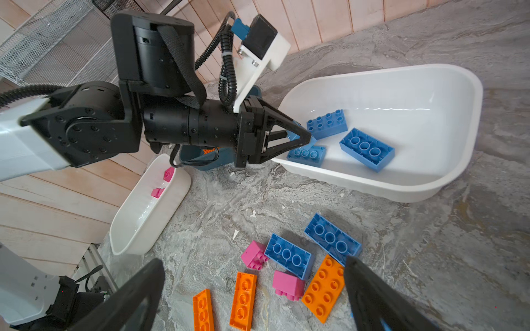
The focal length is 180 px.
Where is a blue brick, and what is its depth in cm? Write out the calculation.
Location: (297, 260)
Edges: (267, 245), (311, 268)
Size in pixels = √((311 - 267)² + (268 - 245)²) = 50 px
True size ≈ 6.8 cm
Depth = focal length · true size / size in pixels = 180 · 6.8 / 50 = 24.5 cm
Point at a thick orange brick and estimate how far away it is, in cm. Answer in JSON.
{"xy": [203, 315], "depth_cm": 29.5}
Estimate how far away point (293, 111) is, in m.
0.364
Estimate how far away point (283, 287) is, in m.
0.232
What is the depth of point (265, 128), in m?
0.211
